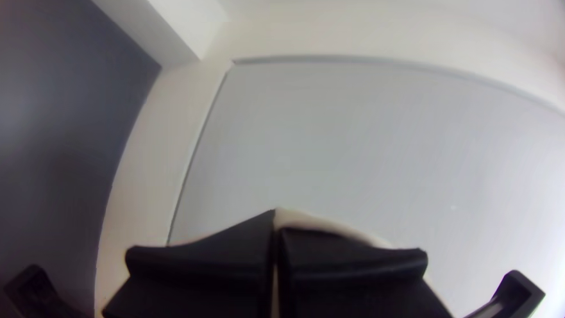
sensor-to-spot at x=431, y=5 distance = 62.7 centimeters
the spot at x=245, y=16 rearward offset from the spot at x=404, y=167 = 45.3 centimeters
estimated depth of the spot at x=309, y=164 = 62.5 centimeters
farther from viewpoint the spot at x=122, y=138 vs the spot at x=208, y=131 = the spot at x=122, y=138
measured depth of the spot at x=134, y=115 = 102.8 centimeters
Euclidean the spot at x=122, y=138–the spot at x=404, y=167 = 128.3 centimeters
estimated 3D distance, the spot at x=208, y=131 to the spot at x=431, y=5 = 111.5 centimeters
distance between the spot at x=309, y=164 and the spot at x=134, y=115 = 102.3 centimeters
